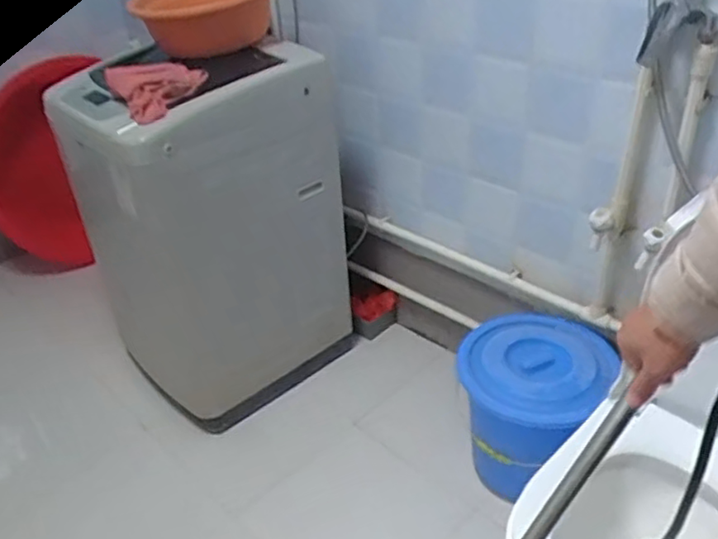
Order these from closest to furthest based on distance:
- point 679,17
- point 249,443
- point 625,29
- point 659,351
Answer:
point 659,351, point 679,17, point 625,29, point 249,443

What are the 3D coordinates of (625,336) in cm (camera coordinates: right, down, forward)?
(25.7, 6.5, 62.3)

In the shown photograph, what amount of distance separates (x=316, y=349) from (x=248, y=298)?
0.270 m

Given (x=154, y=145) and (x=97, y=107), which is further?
(x=97, y=107)

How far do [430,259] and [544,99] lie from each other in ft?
1.961

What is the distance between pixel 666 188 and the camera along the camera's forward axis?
1.259 m

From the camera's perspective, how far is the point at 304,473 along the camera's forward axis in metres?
1.587

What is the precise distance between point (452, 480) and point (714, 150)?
0.901 meters

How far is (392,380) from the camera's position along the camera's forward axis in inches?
69.96

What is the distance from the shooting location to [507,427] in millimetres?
1318

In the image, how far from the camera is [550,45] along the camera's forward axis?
1.225m

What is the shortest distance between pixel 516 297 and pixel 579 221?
0.880 ft

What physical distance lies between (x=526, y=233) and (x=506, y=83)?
346 millimetres

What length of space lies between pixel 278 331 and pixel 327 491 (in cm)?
46.9

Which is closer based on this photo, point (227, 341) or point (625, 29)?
point (625, 29)

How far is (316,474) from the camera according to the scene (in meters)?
1.583

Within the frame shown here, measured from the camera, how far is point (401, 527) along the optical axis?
1454mm

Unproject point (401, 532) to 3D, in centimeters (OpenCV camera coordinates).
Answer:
(9.6, 58.9, 144.3)

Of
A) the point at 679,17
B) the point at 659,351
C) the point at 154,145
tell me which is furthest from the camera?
the point at 154,145

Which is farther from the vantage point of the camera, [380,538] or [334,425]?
[334,425]

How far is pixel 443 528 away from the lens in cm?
142.4

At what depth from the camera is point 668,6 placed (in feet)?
3.360

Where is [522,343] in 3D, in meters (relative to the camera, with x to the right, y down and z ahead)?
(0.355, 0.160, 1.398)
